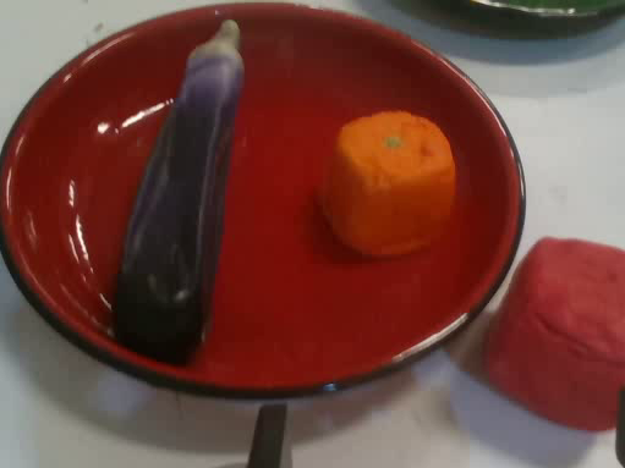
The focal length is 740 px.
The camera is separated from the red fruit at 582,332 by 28 cm.
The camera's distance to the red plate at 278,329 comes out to 34 cm.
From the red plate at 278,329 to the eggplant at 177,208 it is 7 cm.
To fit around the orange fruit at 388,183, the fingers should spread 6 cm.
